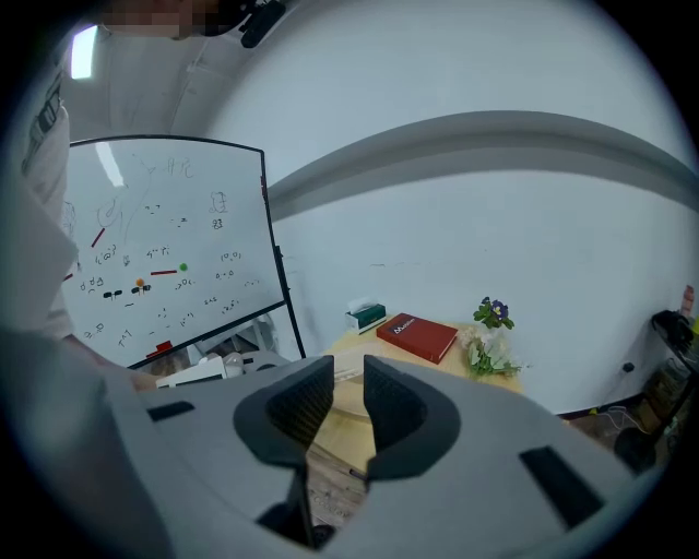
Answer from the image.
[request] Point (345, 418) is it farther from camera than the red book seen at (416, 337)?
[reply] No
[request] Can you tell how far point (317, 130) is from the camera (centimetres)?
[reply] Approx. 54.1 cm
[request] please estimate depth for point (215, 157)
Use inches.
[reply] Approx. 20.4 in
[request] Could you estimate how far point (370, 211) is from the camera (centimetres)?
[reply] Approx. 68.2 cm
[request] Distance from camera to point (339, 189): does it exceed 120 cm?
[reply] No
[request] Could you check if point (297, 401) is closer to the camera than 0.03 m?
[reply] No
